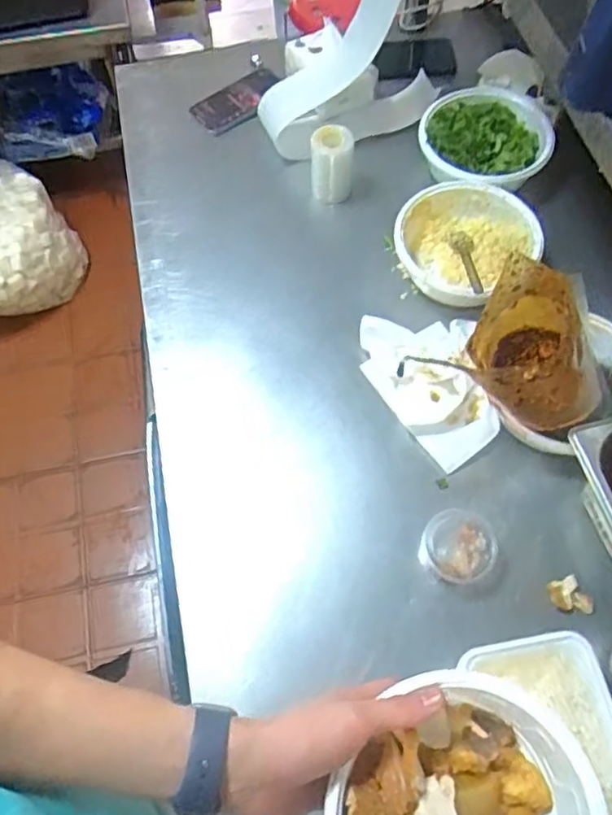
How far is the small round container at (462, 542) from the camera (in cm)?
62.4
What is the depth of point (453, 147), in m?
0.822
